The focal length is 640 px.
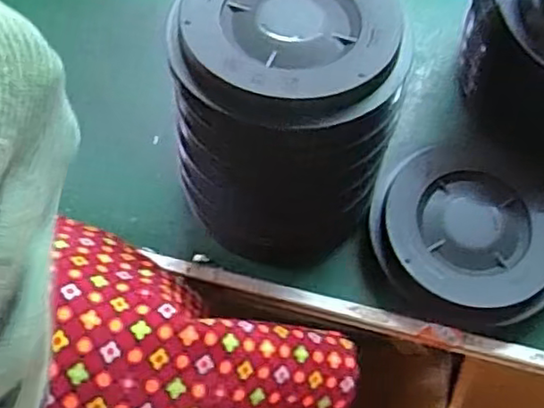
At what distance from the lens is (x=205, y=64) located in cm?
29.7

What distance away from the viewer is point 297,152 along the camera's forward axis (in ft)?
1.305

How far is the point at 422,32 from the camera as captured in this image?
1.607ft

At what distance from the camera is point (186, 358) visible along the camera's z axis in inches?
11.35

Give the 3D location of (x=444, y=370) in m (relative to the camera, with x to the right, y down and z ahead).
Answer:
(0.112, 0.108, 0.419)

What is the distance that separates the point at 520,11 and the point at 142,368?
1.029ft

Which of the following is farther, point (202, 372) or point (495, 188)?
point (495, 188)

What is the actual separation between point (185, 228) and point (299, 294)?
8.6 centimetres

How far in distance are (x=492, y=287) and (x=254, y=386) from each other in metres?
0.160

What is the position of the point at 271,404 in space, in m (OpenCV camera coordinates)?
(0.000, 0.098, 0.315)

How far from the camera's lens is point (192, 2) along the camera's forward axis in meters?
0.318

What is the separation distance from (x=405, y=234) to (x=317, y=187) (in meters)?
0.061

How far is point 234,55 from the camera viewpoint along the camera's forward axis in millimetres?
303

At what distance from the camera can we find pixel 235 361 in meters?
0.301

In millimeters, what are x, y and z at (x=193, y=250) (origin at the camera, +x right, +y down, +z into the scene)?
(-51, 30, 416)

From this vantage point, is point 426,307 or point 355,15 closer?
point 355,15

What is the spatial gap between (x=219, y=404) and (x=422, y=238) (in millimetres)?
169

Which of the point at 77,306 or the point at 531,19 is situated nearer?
the point at 77,306

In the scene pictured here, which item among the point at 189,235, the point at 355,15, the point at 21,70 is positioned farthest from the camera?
the point at 189,235

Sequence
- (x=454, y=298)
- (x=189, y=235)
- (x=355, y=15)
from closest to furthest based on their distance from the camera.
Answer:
(x=355, y=15)
(x=454, y=298)
(x=189, y=235)

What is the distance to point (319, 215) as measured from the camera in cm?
40.8

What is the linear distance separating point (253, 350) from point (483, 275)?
0.518 ft

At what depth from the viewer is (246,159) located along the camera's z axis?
402 millimetres
